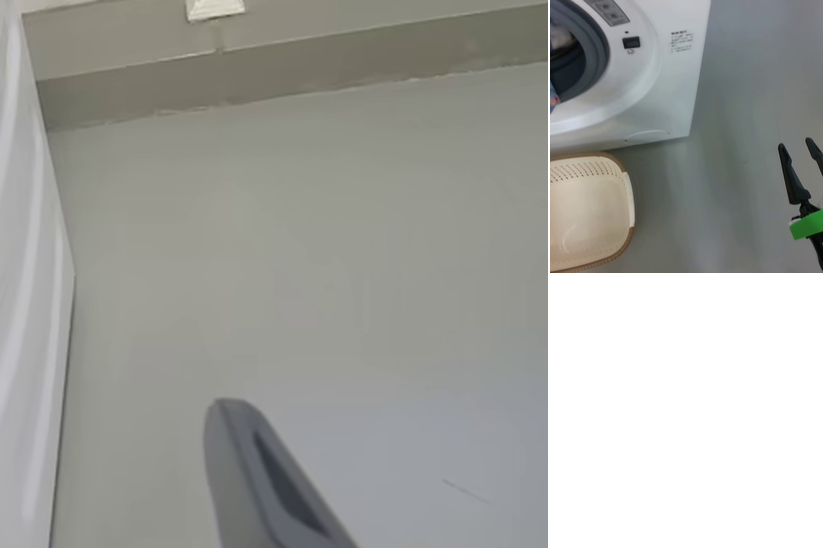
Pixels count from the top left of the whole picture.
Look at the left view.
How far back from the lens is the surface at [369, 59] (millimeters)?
996 mm.
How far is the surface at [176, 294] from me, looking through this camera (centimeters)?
74 cm.
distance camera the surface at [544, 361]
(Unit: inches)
26 in.
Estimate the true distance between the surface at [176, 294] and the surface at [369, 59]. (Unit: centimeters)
41 cm.
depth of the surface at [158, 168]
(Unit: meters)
0.91 m.
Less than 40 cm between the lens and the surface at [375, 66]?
No.
